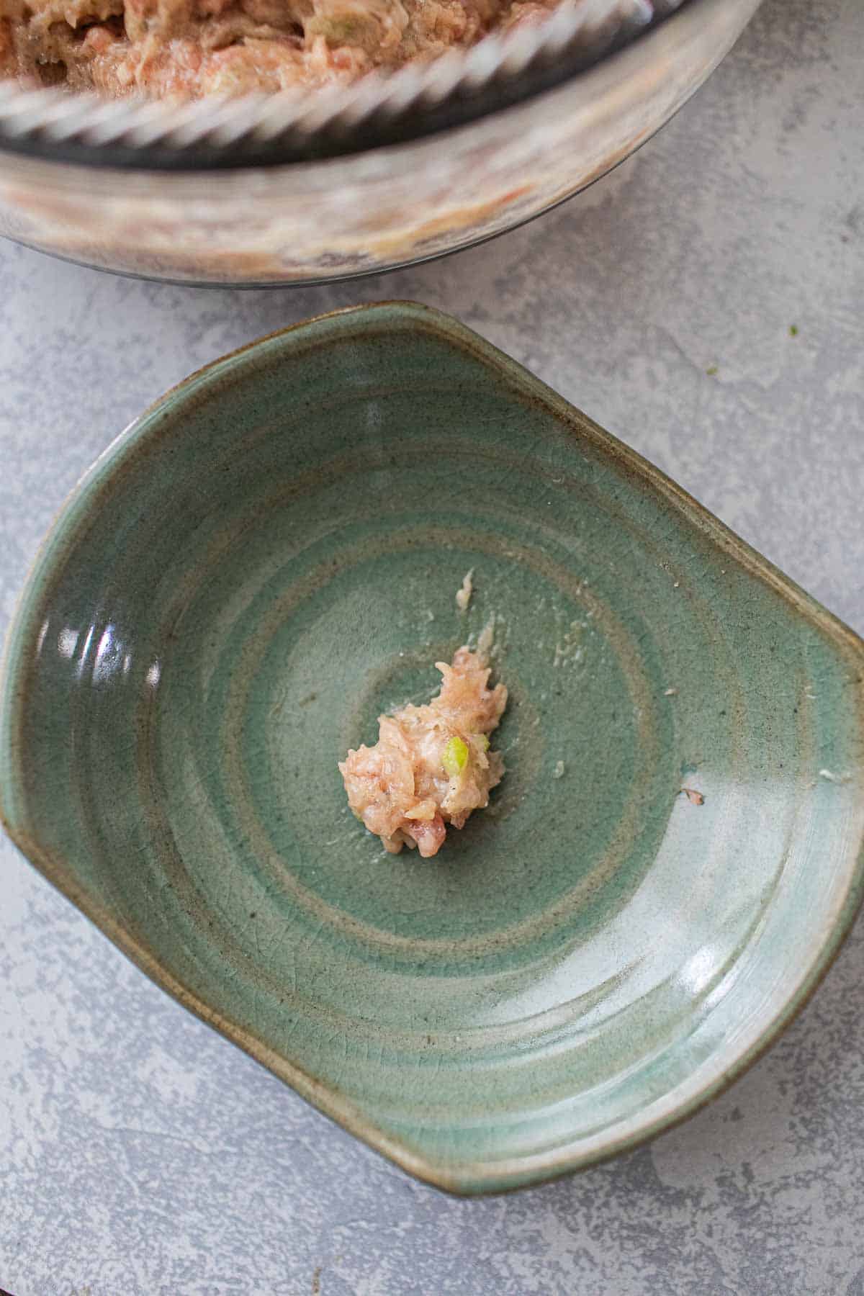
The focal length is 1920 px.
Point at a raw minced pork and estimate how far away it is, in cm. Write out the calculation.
Position in the image: (430, 759)
Edge pixels: (379, 835), (487, 667)
Span in pixels = √((487 − 379)² + (835 − 667)²) = 200 px
Actual span ≈ 3.6 cm
Depth = focal length × actual span / span in pixels = 1920 × 3.6 / 200 = 34.6 cm
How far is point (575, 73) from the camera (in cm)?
27.2
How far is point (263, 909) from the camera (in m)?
0.350
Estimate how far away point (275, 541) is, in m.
0.360
